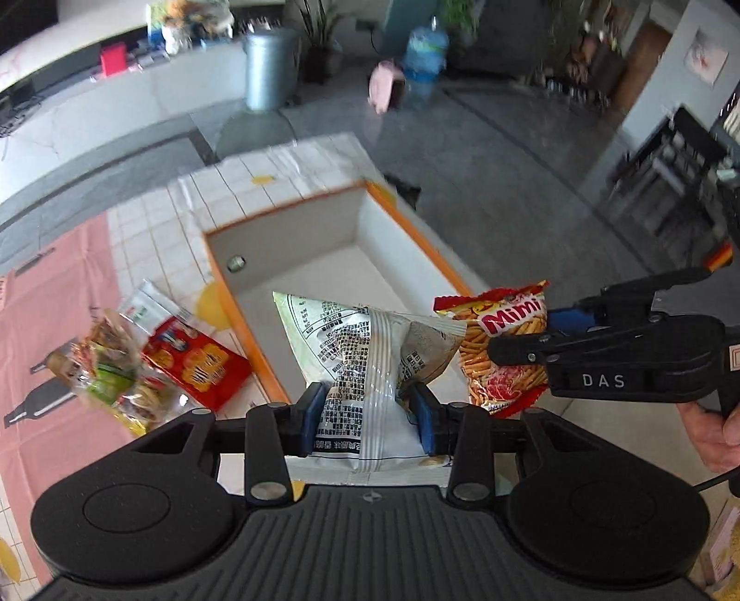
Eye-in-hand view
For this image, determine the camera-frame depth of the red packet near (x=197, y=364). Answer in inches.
The red packet near (x=197, y=364) sits about 12.3 in away.
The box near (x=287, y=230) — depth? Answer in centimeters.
Roughly 36.8 cm from the viewpoint.
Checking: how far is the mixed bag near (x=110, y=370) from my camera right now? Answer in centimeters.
About 28.0 cm from the camera.
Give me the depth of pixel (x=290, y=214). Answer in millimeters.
Pixel (x=290, y=214) sits about 351 mm away.
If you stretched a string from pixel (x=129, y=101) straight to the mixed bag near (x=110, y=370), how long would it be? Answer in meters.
Approximately 1.501 m.
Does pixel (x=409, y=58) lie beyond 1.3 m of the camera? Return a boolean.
true
